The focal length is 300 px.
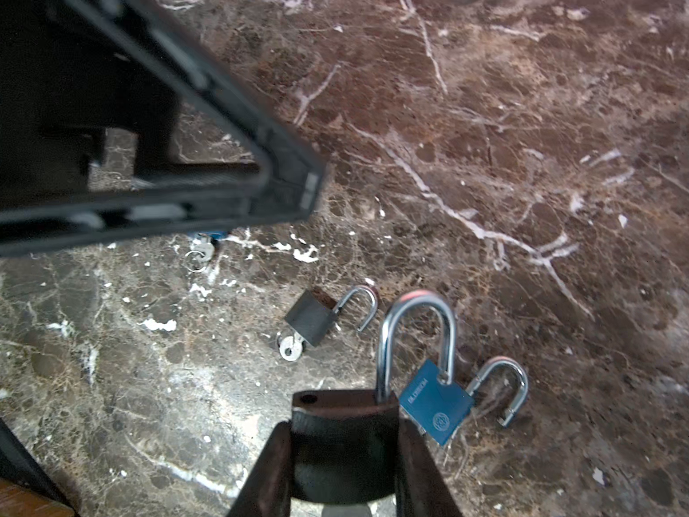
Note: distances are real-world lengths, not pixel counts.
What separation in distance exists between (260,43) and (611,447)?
42.6 centimetres

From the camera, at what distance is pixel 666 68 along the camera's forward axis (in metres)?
0.239

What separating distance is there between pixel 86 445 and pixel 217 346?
12.9 cm

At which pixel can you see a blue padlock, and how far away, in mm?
(436, 407), 189 mm

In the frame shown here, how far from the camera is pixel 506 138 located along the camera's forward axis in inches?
9.63

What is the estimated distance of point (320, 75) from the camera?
0.291 m

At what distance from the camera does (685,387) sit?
18.4 cm

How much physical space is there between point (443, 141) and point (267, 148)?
0.222 metres

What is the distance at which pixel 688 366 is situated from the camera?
18.6 cm

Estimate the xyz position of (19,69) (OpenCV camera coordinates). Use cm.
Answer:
(-6.0, -3.3, 5.5)

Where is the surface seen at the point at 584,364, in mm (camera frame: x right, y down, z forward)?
(156, 65, 195)

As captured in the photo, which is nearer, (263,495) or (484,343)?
(263,495)

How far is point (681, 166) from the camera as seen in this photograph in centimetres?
21.8

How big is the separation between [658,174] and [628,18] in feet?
0.438

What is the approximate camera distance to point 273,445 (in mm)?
76

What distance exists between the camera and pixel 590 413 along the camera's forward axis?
18.7cm

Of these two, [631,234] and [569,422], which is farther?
[631,234]

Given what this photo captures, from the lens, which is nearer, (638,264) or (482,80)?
(638,264)
